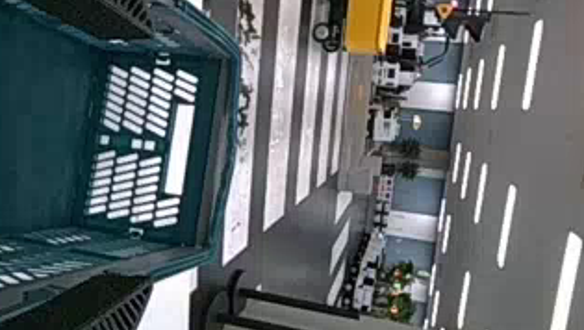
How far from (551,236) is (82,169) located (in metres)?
4.86

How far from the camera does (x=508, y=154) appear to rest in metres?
6.31

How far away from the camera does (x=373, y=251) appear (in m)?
11.33

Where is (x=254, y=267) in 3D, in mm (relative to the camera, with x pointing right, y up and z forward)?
(-296, -829, 3266)

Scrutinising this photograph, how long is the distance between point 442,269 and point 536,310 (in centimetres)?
748.7

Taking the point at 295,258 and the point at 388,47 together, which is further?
the point at 388,47

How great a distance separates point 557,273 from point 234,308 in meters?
3.24

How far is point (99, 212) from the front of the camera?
40.8 cm

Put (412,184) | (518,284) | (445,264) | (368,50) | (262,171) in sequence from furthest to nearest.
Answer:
(412,184), (445,264), (518,284), (368,50), (262,171)

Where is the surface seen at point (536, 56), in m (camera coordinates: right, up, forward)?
(3.419, 1.518, 5.436)

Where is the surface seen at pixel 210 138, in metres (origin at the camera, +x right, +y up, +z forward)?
(-0.076, 0.025, 0.380)

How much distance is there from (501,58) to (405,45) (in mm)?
2316

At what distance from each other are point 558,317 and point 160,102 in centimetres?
450.7

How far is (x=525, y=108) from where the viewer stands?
18.678 feet

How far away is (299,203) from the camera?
439.6 cm

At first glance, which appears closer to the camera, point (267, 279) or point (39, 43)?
point (39, 43)

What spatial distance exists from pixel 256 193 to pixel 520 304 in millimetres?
3904

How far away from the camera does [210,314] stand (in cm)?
249.5

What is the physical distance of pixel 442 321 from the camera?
33.558 feet

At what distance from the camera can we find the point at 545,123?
4821 mm

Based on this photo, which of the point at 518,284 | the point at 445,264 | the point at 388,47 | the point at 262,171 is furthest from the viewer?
the point at 445,264

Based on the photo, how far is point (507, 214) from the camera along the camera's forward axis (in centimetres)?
592.4

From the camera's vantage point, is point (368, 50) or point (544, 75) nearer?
point (368, 50)
